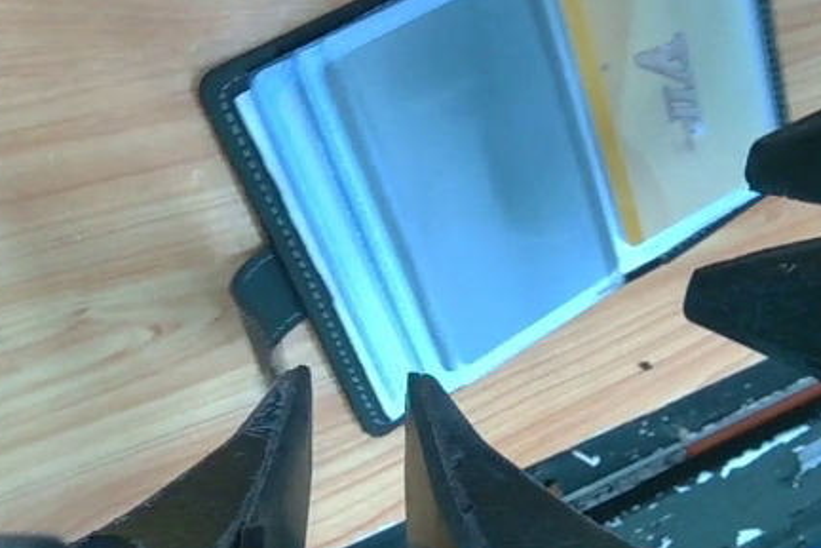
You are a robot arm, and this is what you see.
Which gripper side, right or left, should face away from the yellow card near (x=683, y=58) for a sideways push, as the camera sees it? Left.
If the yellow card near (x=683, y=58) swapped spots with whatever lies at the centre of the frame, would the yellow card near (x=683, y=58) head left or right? Left.
